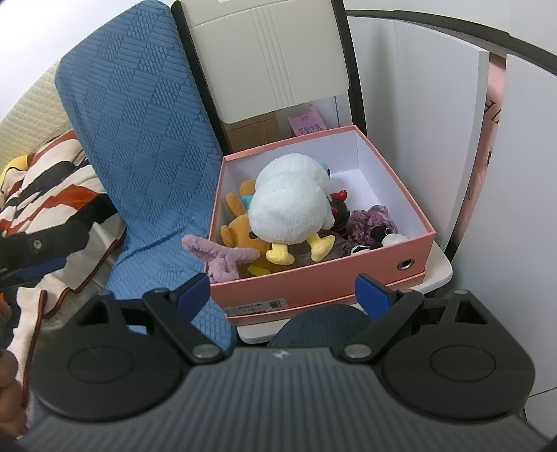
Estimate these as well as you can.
the orange bear seen at (240, 231) depth value	15.5 inches
which farther the blue cushion seen at (139, 139) or the big white duck seen at (291, 205)	The blue cushion
camera-nearest of point (256, 89) and the pink box seen at (313, 283)	The pink box seen at (313, 283)
depth at the small white table seen at (437, 275)	13.7 inches
depth of the fuzzy purple toy seen at (223, 257)	12.8 inches
camera range to point (484, 103)	8.7 inches
direct distance the big white duck seen at (291, 205)–the fuzzy purple toy seen at (223, 257)	4.3 inches
point (247, 43) camera distance	14.9 inches
